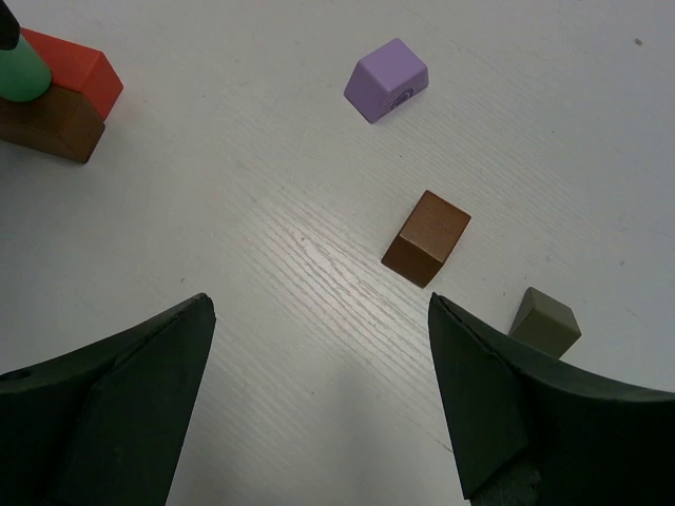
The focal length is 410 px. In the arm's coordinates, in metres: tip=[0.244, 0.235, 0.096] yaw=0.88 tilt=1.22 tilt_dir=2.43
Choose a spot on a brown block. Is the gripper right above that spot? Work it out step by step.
Brown block: pixel (429, 234)
Going straight down, the gripper lands at: (316, 339)
Error right in the picture ≈ 0.060 m
Error up in the picture ≈ 0.053 m
Picture right, in the arm's axes = (cos(yaw), sin(yaw)) = (cos(0.88), sin(0.88)) = (0.637, 0.771)
Picture up, in the arm's axes = (-sin(yaw), cos(yaw)) = (-0.771, 0.637)
Move = error right × picture right + error up × picture up = 0.060 × (0.637, 0.771) + 0.053 × (-0.771, 0.637) = (-0.003, 0.080) m
New position = tip + move = (0.244, 0.235) + (-0.003, 0.080) = (0.241, 0.315) m
Distance to move = √((-0.003)² + 0.080²) = 0.080 m
Lined up (within 0.02 m)? 0.080 ≥ 0.02, so no
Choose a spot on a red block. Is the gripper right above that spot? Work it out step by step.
Red block: pixel (82, 71)
Going straight down, the gripper lands at: (316, 339)
Error right in the picture ≈ -0.138 m
Error up in the picture ≈ 0.143 m
Picture right, in the arm's axes = (cos(yaw), sin(yaw)) = (cos(0.88), sin(0.88)) = (0.637, 0.771)
Picture up, in the arm's axes = (-sin(yaw), cos(yaw)) = (-0.771, 0.637)
Move = error right × picture right + error up × picture up = -0.138 × (0.637, 0.771) + 0.143 × (-0.771, 0.637) = (-0.198, -0.015) m
New position = tip + move = (0.244, 0.235) + (-0.198, -0.015) = (0.046, 0.220) m
Distance to move = √((-0.198)² + (-0.015)²) = 0.199 m
Lined up (within 0.02 m)? 0.199 ≥ 0.02, so no
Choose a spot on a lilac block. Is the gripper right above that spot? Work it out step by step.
Lilac block: pixel (387, 76)
Going straight down, the gripper lands at: (316, 339)
Error right in the picture ≈ 0.039 m
Error up in the picture ≈ 0.155 m
Picture right, in the arm's axes = (cos(yaw), sin(yaw)) = (cos(0.88), sin(0.88)) = (0.637, 0.771)
Picture up, in the arm's axes = (-sin(yaw), cos(yaw)) = (-0.771, 0.637)
Move = error right × picture right + error up × picture up = 0.039 × (0.637, 0.771) + 0.155 × (-0.771, 0.637) = (-0.095, 0.129) m
New position = tip + move = (0.244, 0.235) + (-0.095, 0.129) = (0.149, 0.364) m
Distance to move = √((-0.095)² + 0.129²) = 0.160 m
Lined up (within 0.02 m)? 0.160 ≥ 0.02, so no
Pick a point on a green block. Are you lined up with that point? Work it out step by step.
Green block: pixel (544, 324)
Going straight down, the gripper lands at: (316, 339)
Error right in the picture ≈ 0.122 m
Error up in the picture ≈ 0.006 m
Picture right, in the arm's axes = (cos(yaw), sin(yaw)) = (cos(0.88), sin(0.88)) = (0.637, 0.771)
Picture up, in the arm's axes = (-sin(yaw), cos(yaw)) = (-0.771, 0.637)
Move = error right × picture right + error up × picture up = 0.122 × (0.637, 0.771) + 0.006 × (-0.771, 0.637) = (0.073, 0.098) m
New position = tip + move = (0.244, 0.235) + (0.073, 0.098) = (0.317, 0.333) m
Distance to move = √(0.073² + 0.098²) = 0.122 m
Lined up (within 0.02 m)? 0.122 ≥ 0.02, so no
